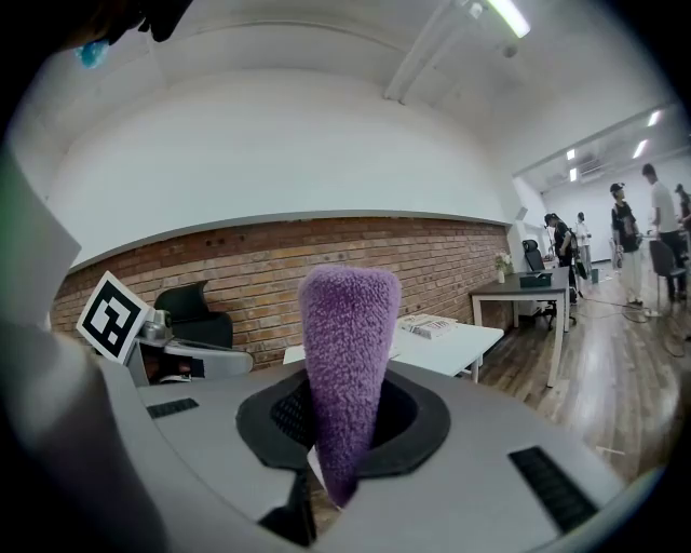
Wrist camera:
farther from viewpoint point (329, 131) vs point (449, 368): point (329, 131)
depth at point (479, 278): 54.8 inches
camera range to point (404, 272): 42.6 inches
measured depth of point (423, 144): 45.8 inches
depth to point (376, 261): 40.2 inches
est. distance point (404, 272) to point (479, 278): 39.8 inches
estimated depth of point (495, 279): 59.7 inches
